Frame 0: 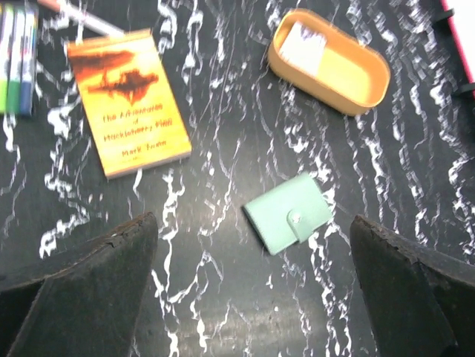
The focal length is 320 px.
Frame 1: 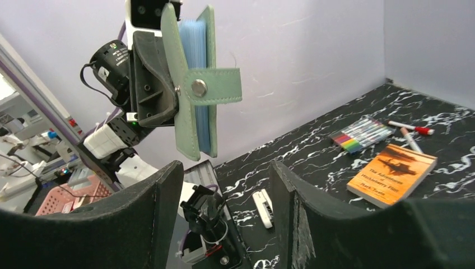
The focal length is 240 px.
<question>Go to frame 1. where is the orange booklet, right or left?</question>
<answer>right</answer>
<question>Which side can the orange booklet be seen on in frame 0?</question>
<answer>left</answer>
